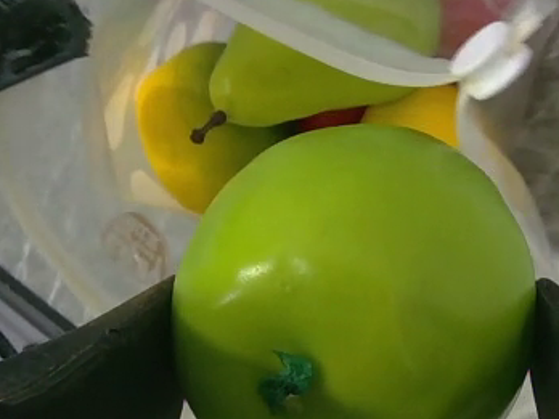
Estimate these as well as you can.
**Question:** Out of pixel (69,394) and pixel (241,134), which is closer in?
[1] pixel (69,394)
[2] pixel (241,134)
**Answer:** 1

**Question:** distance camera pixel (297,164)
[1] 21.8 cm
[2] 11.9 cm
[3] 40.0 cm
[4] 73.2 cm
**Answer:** 2

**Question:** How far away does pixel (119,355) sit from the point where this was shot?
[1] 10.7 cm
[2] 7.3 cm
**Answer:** 1

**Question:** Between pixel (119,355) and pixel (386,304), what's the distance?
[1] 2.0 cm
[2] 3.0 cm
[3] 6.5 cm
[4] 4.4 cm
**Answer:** 4

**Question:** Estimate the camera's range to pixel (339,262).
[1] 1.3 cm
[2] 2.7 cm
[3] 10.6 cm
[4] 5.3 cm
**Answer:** 3

